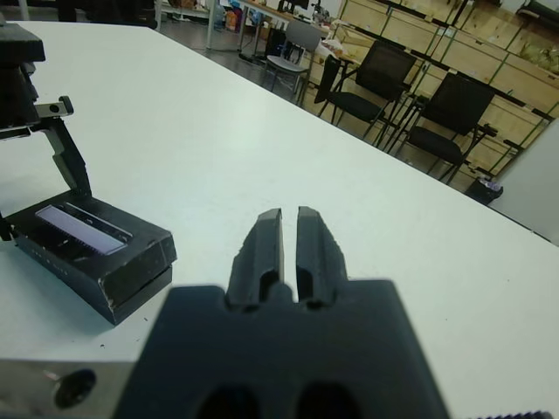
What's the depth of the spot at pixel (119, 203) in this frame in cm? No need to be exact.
25 cm
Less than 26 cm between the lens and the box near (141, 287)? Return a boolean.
true
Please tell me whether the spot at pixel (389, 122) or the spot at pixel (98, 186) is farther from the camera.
the spot at pixel (389, 122)
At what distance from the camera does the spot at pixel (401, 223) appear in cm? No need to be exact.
39 cm
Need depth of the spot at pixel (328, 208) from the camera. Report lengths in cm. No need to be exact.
36 cm
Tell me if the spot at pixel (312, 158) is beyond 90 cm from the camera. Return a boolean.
false
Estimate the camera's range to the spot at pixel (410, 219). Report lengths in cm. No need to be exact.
41 cm
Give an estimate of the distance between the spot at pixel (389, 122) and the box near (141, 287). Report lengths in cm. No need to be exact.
275 cm
